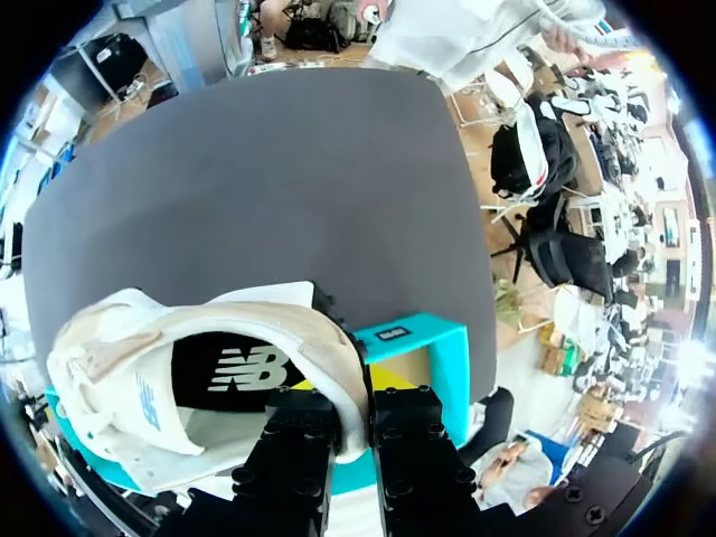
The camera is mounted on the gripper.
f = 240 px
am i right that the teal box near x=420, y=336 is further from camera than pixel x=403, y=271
No.

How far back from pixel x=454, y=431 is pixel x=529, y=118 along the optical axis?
22.0cm.

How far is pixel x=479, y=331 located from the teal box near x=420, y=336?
29.0cm.

